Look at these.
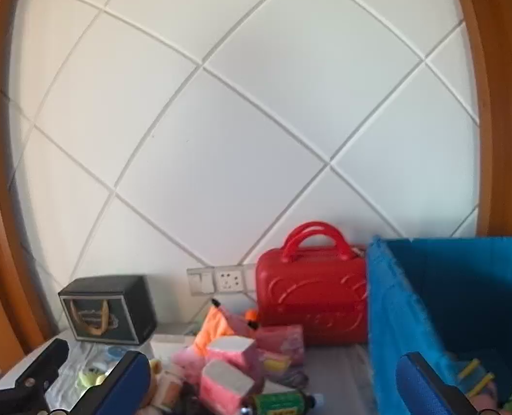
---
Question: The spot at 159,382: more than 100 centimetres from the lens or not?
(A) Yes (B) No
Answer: B

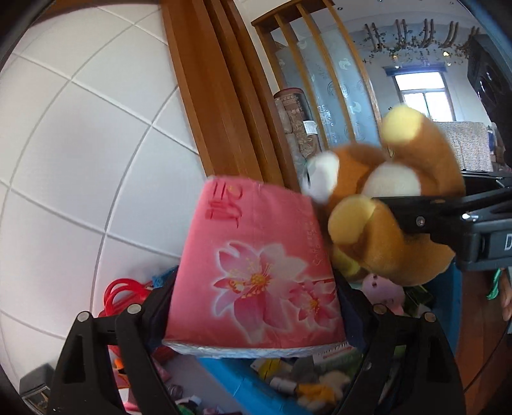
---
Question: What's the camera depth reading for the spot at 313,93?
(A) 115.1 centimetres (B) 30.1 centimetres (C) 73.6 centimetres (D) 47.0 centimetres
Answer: A

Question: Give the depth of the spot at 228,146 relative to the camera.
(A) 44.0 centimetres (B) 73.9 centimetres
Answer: B

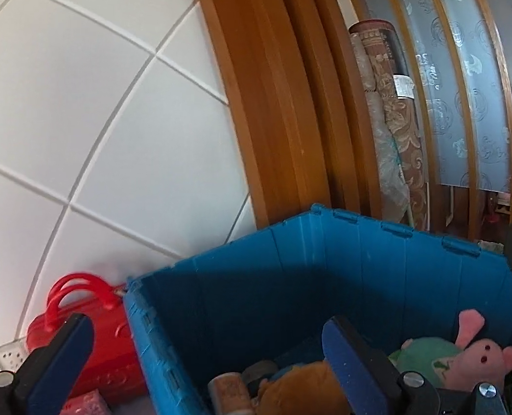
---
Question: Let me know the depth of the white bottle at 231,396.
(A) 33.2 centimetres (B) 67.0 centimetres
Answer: A

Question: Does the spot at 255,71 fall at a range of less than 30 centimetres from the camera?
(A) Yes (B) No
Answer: B

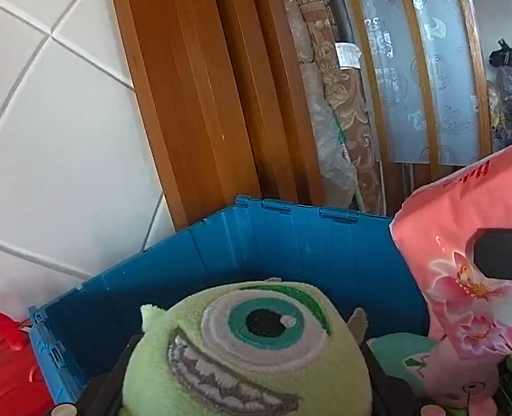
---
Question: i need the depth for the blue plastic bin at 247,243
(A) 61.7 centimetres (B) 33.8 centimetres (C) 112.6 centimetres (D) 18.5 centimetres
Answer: A

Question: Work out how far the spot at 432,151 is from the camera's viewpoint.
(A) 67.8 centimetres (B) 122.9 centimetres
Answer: B

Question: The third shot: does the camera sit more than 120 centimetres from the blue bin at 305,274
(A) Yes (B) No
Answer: B

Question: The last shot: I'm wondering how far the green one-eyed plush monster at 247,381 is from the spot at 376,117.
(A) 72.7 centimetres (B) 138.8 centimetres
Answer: B

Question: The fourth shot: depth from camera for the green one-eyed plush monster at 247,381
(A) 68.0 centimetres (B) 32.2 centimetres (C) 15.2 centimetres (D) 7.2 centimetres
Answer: D

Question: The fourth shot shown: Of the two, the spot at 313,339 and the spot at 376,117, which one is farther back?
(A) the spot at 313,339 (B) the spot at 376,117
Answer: B

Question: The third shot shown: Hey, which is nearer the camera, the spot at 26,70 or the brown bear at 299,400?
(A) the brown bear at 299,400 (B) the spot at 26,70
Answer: A

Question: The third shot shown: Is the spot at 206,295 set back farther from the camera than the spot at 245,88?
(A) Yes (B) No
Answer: B

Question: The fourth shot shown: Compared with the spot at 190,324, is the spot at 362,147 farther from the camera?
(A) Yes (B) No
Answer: A

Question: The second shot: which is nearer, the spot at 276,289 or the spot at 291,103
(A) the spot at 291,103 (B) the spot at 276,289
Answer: B

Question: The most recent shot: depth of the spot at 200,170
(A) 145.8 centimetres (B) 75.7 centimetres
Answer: B

